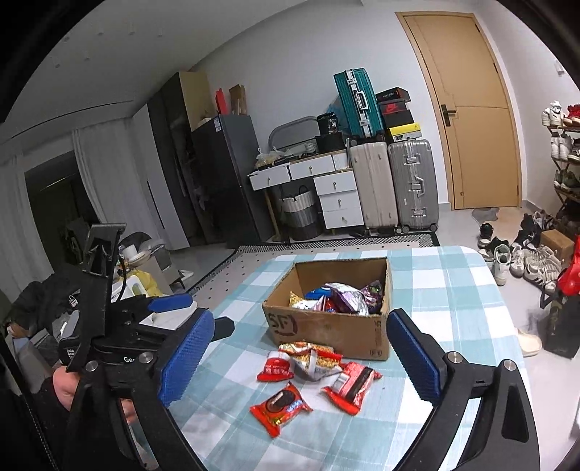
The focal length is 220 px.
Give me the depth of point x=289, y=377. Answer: It's about 12.3 inches away.
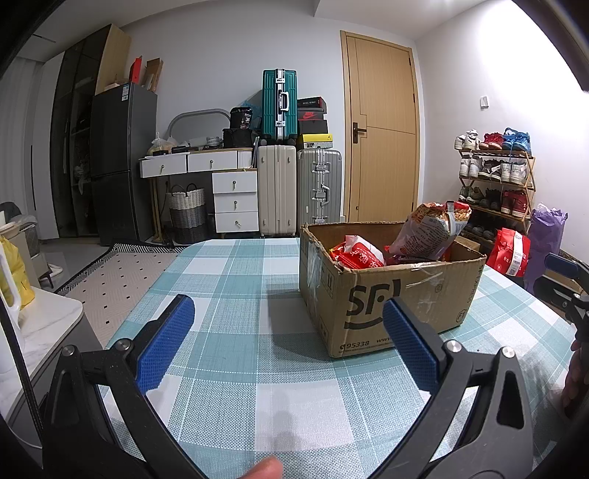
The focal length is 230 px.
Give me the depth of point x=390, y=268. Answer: It's about 6.9 inches away.
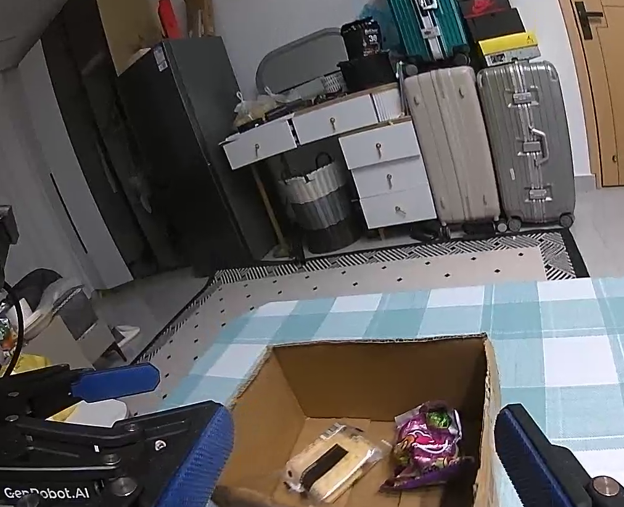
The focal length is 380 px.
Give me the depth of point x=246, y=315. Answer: It's about 25.6 inches away.
